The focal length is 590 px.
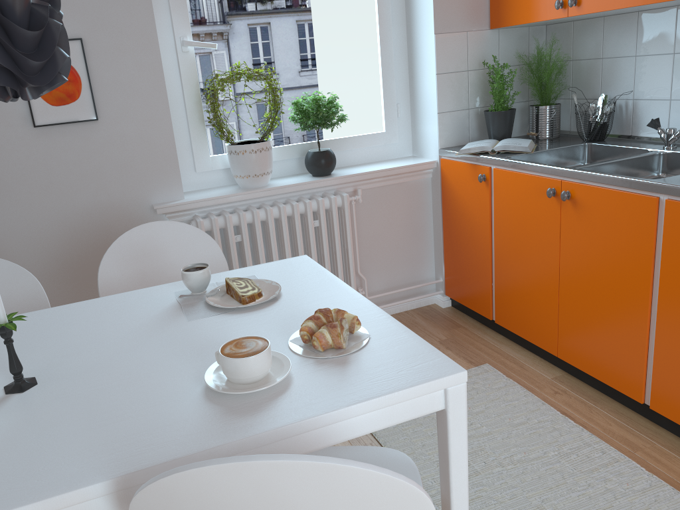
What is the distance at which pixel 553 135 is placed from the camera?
294 cm

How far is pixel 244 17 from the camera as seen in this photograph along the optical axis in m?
2.73

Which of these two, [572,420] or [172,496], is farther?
[572,420]

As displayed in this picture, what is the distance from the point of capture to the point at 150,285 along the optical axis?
194 cm

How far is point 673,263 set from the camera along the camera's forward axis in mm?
1850

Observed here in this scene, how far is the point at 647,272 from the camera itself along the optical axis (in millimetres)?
1946

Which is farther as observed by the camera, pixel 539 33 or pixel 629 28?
pixel 539 33

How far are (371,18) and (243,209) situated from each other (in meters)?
1.17

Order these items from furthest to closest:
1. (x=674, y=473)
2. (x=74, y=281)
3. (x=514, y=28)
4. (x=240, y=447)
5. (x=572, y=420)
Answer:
(x=514, y=28) > (x=74, y=281) > (x=572, y=420) > (x=674, y=473) > (x=240, y=447)

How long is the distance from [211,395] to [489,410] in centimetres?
150

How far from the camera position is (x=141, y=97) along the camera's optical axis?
2488 millimetres

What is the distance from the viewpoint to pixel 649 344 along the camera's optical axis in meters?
2.01

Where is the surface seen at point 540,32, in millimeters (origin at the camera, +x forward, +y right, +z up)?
(3034, 1123, 1115)

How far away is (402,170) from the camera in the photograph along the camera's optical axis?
2965 millimetres

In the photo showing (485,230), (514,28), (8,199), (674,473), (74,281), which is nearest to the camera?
(674,473)

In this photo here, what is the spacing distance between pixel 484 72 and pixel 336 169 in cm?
89

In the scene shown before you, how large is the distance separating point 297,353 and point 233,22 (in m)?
2.02

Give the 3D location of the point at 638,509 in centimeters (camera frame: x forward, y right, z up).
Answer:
(170, 91, -75)

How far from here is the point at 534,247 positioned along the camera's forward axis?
2.45 metres

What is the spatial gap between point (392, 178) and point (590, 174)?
1.09m

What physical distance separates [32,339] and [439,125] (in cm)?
219

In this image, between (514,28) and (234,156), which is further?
(514,28)

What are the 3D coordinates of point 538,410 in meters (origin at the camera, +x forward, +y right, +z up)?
(2.21, 0.81, -0.61)
